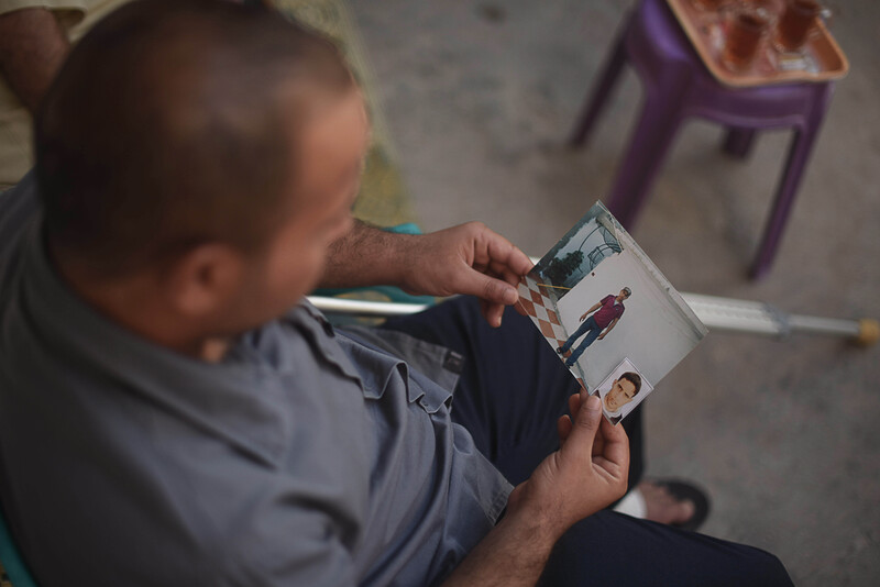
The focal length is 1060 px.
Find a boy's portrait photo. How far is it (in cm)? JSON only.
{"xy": [623, 391], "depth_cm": 102.4}
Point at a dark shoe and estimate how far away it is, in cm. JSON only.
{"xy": [688, 496], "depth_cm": 146.0}
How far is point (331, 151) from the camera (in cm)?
75.1
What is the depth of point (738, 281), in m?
1.884
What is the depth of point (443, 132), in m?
2.016
